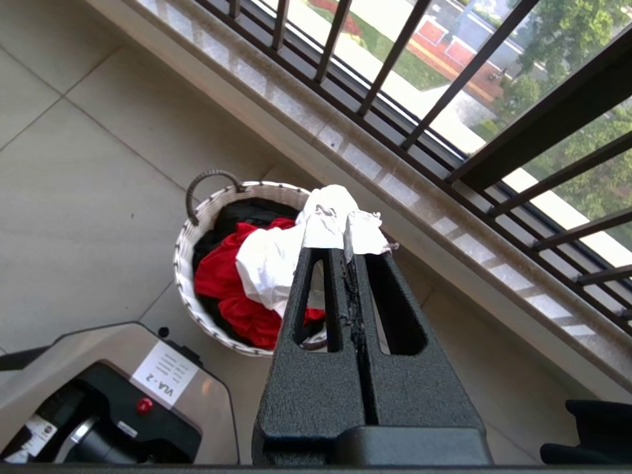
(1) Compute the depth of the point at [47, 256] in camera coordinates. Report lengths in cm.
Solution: 92.3
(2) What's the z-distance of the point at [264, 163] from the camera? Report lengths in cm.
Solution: 104.1
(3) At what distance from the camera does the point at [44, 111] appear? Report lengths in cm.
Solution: 98.6
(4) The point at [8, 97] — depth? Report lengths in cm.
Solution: 98.2
